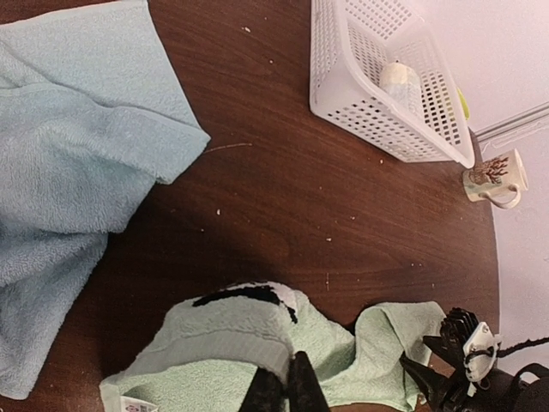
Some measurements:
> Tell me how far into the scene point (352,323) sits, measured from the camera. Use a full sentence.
Point (352,323) sits 29.3 cm from the camera.
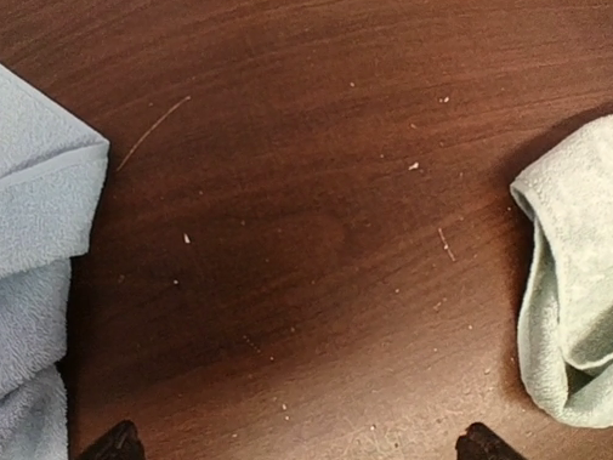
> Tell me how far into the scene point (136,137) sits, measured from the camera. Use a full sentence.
Point (136,137) sits 20.0 cm from the camera.
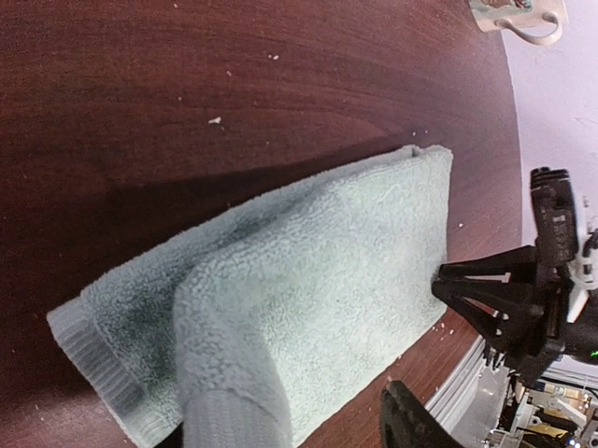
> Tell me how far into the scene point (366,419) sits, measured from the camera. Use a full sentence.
Point (366,419) sits 21.5 cm from the camera.
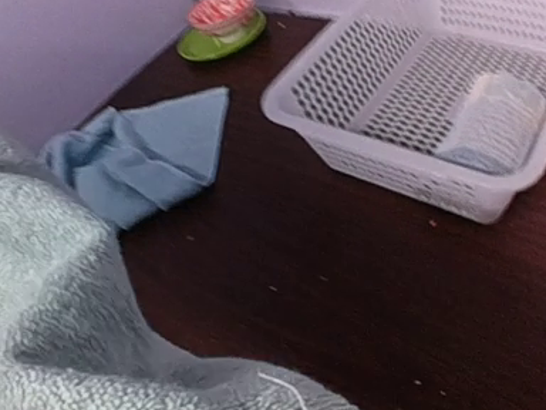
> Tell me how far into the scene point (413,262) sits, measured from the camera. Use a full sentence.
Point (413,262) sits 41.3 cm from the camera.
